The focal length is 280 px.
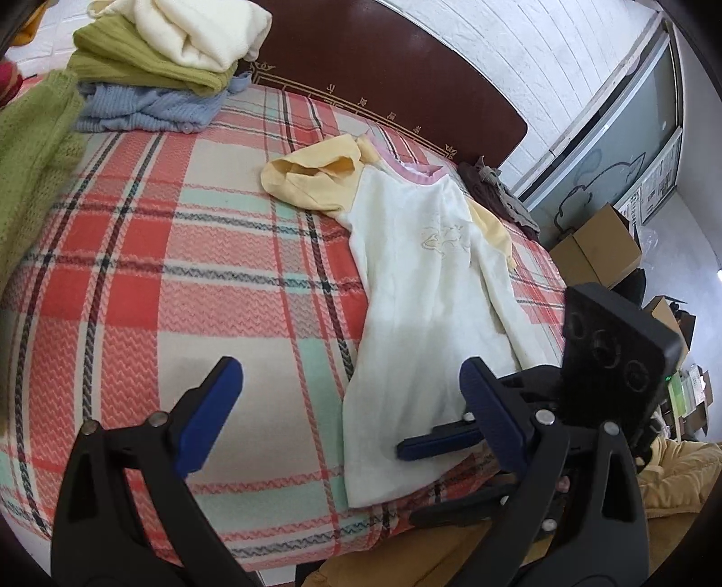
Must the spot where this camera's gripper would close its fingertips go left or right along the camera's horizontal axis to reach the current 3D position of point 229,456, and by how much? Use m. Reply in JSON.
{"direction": "left", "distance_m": 0.058}

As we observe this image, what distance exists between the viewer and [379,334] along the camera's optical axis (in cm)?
18.9

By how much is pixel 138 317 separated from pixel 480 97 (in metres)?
0.724

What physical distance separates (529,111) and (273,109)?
0.713 m

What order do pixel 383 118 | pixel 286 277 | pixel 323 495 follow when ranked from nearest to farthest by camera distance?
pixel 323 495
pixel 286 277
pixel 383 118

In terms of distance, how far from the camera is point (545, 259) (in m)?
0.620

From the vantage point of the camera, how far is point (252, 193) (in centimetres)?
21.6

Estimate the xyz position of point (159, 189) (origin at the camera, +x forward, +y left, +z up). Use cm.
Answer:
(17.0, 14.9, 7.5)

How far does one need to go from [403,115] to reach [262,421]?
1.999 ft

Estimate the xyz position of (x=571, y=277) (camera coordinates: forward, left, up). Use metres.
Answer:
(1.043, -1.079, 0.042)

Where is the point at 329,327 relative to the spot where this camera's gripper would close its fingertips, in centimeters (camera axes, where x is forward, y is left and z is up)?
(4.9, 1.3, 0.8)

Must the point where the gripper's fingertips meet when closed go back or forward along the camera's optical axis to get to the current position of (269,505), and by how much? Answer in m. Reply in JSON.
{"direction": "back", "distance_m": 0.031}

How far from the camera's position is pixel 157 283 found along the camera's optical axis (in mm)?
134

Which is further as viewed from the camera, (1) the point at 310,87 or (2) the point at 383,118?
(2) the point at 383,118

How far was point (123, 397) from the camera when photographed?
0.092 meters

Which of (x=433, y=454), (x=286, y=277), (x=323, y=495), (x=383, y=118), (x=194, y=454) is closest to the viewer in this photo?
(x=194, y=454)

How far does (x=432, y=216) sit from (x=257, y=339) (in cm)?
28.2

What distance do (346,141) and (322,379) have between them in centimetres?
22.9

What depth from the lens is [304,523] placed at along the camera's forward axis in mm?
101

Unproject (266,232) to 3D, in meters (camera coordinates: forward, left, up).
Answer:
(0.200, 0.064, 0.040)

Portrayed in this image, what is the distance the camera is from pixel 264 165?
247mm

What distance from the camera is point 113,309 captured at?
11.1cm

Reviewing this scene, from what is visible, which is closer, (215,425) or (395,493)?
(215,425)

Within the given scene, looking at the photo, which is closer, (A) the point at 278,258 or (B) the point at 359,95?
(A) the point at 278,258

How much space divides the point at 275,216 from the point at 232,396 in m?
0.155

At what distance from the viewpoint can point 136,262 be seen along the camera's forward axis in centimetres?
13.3

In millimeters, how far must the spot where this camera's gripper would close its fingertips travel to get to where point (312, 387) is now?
37
